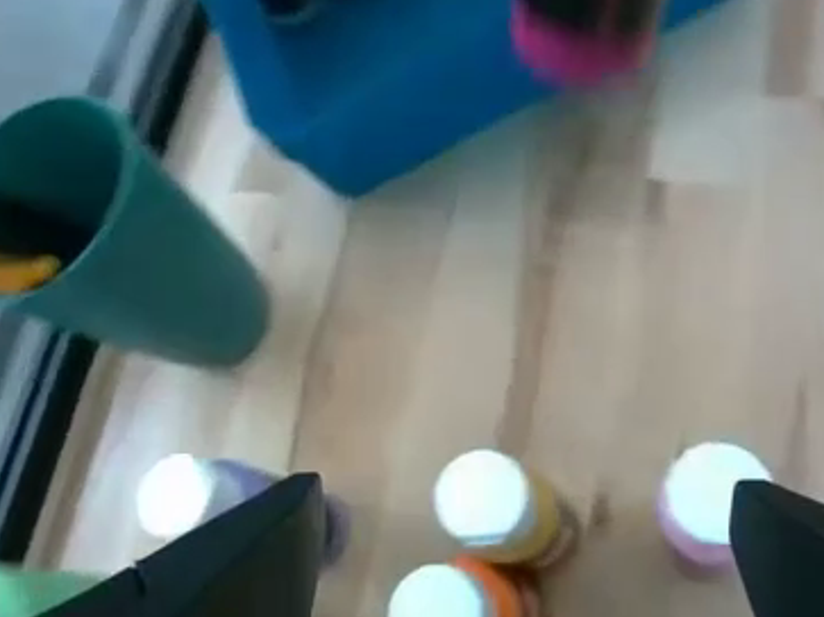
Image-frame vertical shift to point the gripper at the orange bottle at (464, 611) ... down
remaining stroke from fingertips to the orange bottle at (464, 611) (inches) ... 3
